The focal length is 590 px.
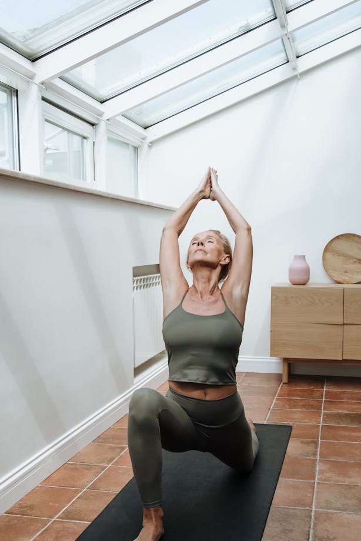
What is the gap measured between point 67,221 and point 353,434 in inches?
75.7

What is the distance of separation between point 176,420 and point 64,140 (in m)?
2.26

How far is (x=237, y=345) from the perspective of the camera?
232cm

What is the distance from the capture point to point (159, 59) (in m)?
3.96

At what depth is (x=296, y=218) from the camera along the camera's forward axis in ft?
16.1

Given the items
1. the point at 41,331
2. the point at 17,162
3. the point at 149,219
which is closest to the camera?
the point at 41,331

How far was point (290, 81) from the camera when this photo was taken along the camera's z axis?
191 inches

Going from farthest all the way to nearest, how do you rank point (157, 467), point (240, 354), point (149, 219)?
point (240, 354)
point (149, 219)
point (157, 467)

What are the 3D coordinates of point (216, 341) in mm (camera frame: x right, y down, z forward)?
(135, 272, 2247)

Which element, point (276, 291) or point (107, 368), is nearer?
point (107, 368)

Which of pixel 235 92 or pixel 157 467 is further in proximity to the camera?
pixel 235 92

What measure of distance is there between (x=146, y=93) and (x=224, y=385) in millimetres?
2524

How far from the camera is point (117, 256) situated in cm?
362

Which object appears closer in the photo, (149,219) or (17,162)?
(17,162)

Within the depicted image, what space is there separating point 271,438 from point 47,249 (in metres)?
1.56

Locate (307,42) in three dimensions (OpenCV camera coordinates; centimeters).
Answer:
(98, -175, 462)

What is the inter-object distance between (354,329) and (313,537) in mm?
2458

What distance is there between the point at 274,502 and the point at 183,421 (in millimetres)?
572

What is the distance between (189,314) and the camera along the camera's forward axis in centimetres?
233

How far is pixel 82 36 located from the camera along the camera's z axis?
313cm

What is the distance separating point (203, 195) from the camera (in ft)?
8.33

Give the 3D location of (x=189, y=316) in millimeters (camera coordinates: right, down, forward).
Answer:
(33, 179, 2321)

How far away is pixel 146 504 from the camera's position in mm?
2035
